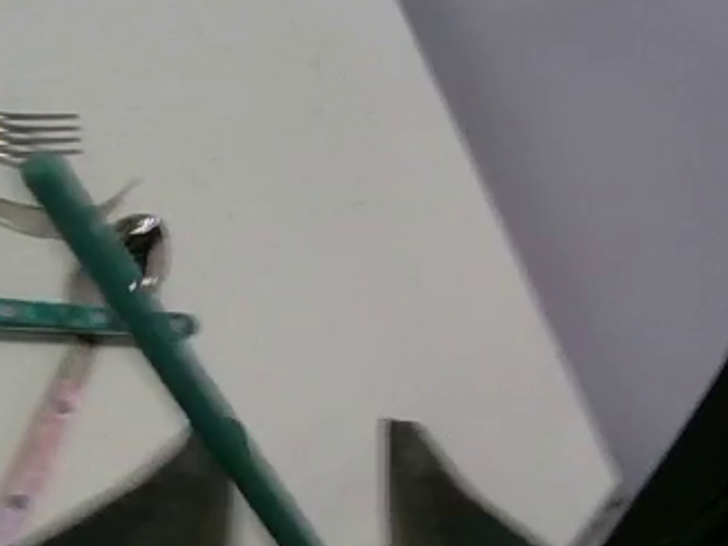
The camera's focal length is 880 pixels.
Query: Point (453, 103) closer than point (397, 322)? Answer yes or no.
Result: No.
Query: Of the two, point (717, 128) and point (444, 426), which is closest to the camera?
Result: point (444, 426)
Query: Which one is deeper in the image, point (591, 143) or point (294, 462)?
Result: point (591, 143)
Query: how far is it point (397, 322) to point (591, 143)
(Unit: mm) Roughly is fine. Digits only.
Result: 284
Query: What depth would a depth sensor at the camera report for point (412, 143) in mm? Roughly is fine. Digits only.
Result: 706
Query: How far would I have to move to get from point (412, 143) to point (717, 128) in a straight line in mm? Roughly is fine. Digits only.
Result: 246
